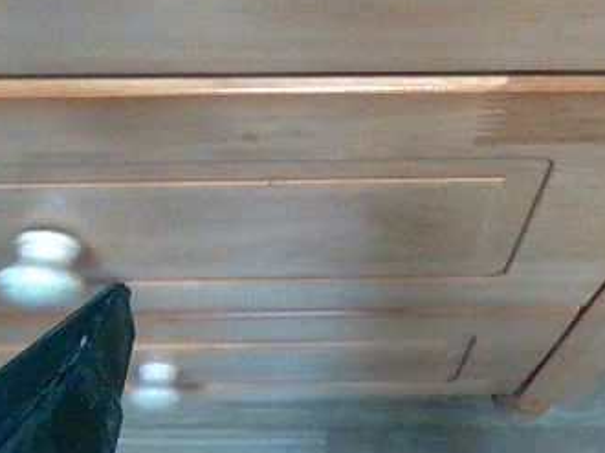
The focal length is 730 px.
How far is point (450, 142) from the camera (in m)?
0.180
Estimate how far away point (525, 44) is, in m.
0.152
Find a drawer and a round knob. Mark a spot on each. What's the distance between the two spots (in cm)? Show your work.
Drawer: pixel (483, 189), depth ≈ 20.0 cm
Round knob: pixel (39, 281), depth ≈ 20.8 cm
Gap in the image plane ≈ 12.8 cm
Depth gap = 20.8 − 20.0 = 0.8 cm
Total distance = √(gap in the image plane² + depth gap²) = √(12.8² + 0.8²) = 12.8 cm
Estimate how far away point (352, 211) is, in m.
0.210
